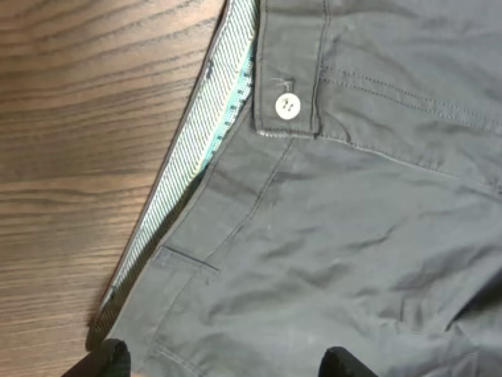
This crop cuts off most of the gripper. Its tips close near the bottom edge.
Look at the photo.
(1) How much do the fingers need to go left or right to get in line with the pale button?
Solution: Something like 3.7 cm to the right.
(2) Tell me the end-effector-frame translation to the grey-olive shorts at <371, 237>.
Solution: Shift 10.4 cm to the right, 8.0 cm down and 19.6 cm forward.
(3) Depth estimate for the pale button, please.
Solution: About 25.9 cm from the camera.
